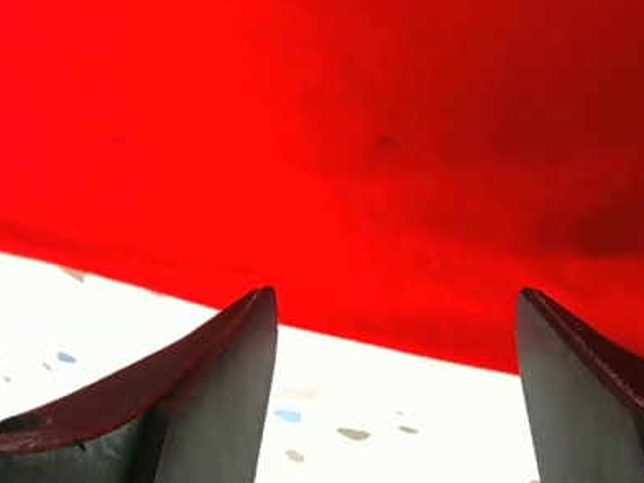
<question>Is the spot at pixel x=496, y=278 out past 5 in from the camera?
A: No B: Yes</question>
<answer>B</answer>
<question>Range to the spot at pixel x=248, y=130?
A: 6.7 in B: 10.7 in</question>
<answer>A</answer>
<question>What's the depth to the spot at pixel x=597, y=416?
A: 6.3 in B: 3.3 in</question>
<answer>B</answer>
<question>What is the depth value of the spot at pixel x=28, y=66?
A: 4.5 in B: 7.5 in C: 12.7 in</question>
<answer>B</answer>
<question>Tell me the distance from the viewpoint to the spot at pixel x=301, y=28.
A: 11.0 in B: 43.2 in C: 5.6 in D: 21.8 in</question>
<answer>C</answer>
